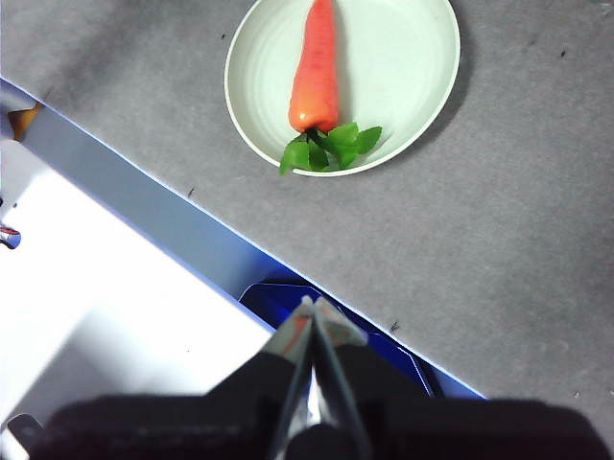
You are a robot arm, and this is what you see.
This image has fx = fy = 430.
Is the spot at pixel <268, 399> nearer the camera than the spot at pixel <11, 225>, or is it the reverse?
The spot at pixel <268, 399>
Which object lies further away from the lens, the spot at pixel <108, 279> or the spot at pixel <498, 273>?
The spot at pixel <108, 279>
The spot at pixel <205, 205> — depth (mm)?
398 mm
